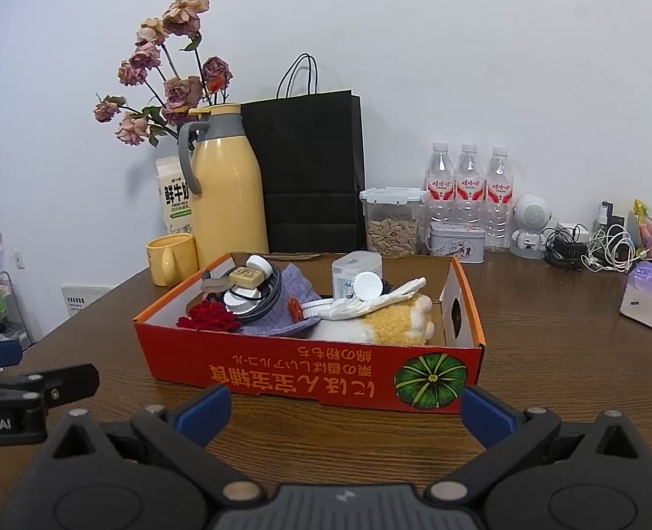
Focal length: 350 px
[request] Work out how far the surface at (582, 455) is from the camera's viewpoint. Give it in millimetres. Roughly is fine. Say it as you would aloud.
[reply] Fifty-four millimetres
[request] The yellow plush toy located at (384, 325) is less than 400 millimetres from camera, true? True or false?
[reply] True
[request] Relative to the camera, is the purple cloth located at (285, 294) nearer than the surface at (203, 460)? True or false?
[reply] False
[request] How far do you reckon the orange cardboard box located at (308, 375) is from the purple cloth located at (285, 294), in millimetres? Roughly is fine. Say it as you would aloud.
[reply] One hundred twenty-nine millimetres
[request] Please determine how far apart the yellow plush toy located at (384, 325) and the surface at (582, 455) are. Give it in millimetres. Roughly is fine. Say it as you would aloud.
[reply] Two hundred forty millimetres
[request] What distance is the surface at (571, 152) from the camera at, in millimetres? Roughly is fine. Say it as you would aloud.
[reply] Six hundred eight millimetres
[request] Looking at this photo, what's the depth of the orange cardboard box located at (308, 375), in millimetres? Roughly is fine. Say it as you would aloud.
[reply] Two hundred seventy-eight millimetres
